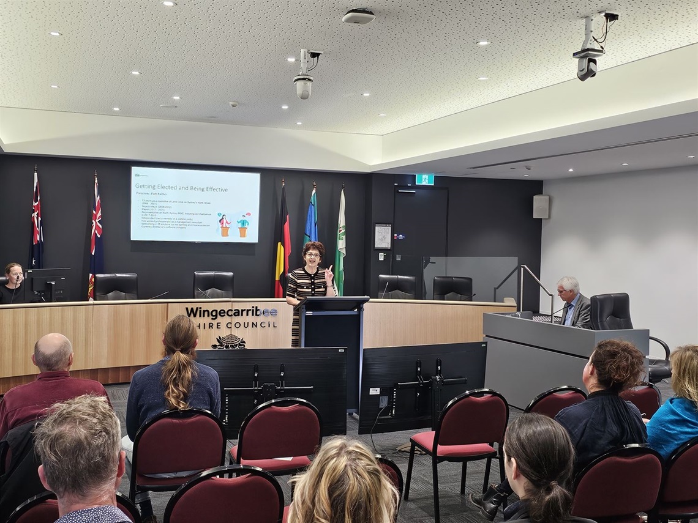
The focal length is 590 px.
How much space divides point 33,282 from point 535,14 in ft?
17.9

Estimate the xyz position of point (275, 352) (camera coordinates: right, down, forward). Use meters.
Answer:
(-0.44, 0.54, 3.54)

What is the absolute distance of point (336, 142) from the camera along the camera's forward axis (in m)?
9.93

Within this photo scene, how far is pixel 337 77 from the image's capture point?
6332 millimetres

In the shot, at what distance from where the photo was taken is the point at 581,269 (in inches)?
399

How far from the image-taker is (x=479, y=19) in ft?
15.0

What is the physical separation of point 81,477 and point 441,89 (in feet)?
20.5

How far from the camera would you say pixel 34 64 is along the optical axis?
5.97m

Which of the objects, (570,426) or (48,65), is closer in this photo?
(570,426)

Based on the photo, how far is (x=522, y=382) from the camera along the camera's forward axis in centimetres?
588

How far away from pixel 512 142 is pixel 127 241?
19.1ft

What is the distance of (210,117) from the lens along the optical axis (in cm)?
880

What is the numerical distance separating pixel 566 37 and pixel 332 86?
8.77ft

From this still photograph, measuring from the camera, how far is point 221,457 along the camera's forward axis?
2.88m

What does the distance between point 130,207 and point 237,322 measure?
319 centimetres

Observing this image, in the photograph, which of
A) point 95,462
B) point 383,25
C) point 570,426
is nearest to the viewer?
point 95,462

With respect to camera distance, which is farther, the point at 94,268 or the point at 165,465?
the point at 94,268

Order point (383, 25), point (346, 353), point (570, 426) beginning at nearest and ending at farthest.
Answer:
point (570, 426)
point (346, 353)
point (383, 25)

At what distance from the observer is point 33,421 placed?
257cm

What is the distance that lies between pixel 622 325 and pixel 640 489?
3.88m

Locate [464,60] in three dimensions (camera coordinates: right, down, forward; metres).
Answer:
(1.12, -1.95, 5.71)

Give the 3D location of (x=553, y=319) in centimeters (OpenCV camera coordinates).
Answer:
(227, 65, 654)

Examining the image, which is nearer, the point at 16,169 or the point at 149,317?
the point at 149,317
